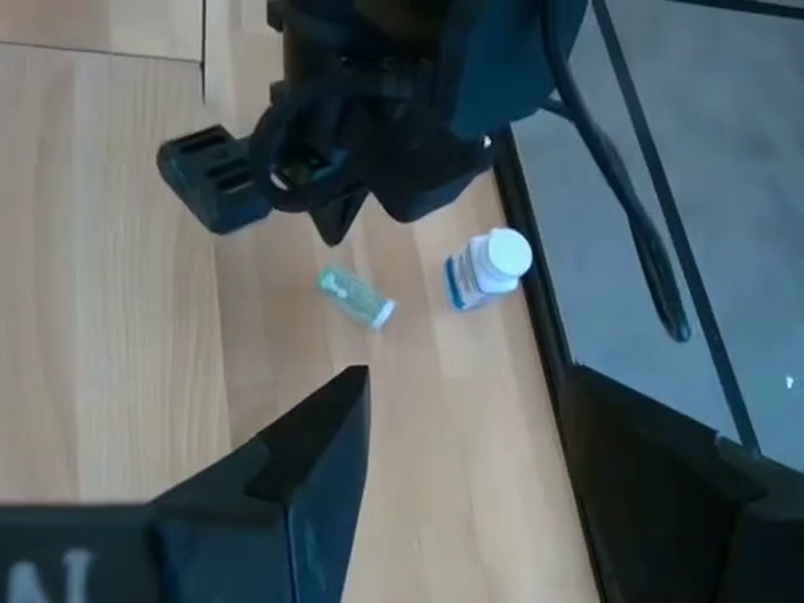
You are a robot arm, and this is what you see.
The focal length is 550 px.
### In a mirrored copy of this image, which would be further right, the white bottle at (488, 267) or the small teal bottle at (362, 302)?
the small teal bottle

### From the camera's view, the space between the white bottle at (488, 267) and the small teal bottle at (362, 302) lies on which side of the small teal bottle at (362, 302), left or right?
right

